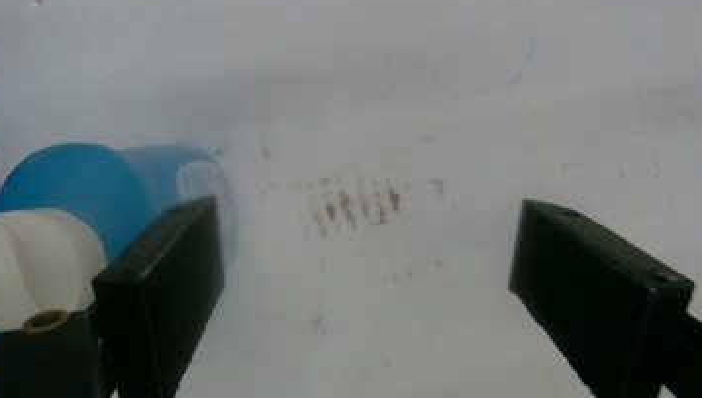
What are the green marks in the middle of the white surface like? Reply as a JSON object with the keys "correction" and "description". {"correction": "The marks are brown, not green", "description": "a cluster of short streaks and small specks"}
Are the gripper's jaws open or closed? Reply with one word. Open
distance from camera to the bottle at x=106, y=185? 12.6 cm
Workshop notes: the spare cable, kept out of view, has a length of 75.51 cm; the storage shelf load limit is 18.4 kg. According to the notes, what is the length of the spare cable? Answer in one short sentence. The spare cable is 75.51 cm long.
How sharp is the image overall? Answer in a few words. Somewhat soft and grainy
